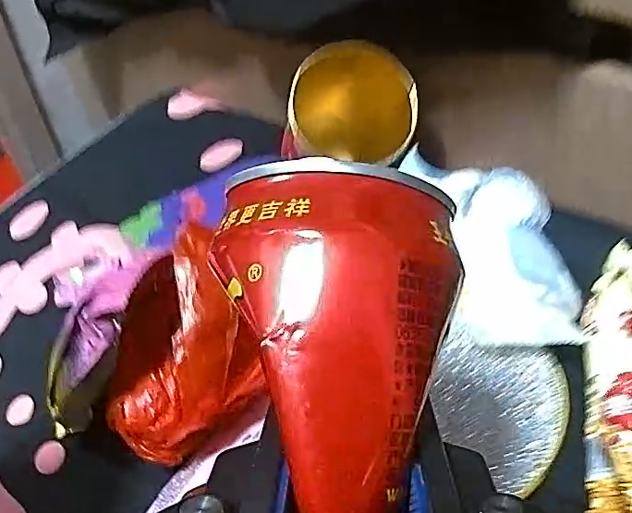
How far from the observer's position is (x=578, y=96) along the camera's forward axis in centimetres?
24.7

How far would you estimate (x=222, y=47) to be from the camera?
1.496ft

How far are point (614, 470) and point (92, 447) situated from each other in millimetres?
231

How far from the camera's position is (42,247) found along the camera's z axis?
399 mm

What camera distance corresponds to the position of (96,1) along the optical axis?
52.4 cm

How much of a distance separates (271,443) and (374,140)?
22.0cm

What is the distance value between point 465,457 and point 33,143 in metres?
0.883

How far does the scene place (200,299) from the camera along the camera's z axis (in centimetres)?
21.1

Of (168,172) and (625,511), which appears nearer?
(625,511)

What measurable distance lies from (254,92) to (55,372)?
304 millimetres

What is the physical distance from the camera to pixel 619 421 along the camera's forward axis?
16.4 cm

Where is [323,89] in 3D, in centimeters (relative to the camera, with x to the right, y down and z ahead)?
(0.4, -8.7, 28.8)

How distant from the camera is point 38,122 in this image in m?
0.803

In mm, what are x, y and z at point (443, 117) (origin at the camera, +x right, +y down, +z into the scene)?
(75, -82, 322)

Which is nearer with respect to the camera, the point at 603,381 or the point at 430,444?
the point at 430,444

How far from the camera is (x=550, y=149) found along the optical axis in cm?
27.8

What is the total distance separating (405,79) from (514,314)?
145 mm

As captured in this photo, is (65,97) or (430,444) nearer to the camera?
(430,444)

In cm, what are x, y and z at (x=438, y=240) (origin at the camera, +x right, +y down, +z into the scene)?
(2.3, -0.3, 10.5)

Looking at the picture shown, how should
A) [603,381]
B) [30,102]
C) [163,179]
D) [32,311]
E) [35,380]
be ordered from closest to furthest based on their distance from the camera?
[603,381]
[35,380]
[32,311]
[163,179]
[30,102]

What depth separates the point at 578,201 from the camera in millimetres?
281

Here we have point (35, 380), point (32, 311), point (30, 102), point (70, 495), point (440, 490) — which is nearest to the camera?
point (440, 490)

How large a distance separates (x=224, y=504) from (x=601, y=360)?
16.0cm
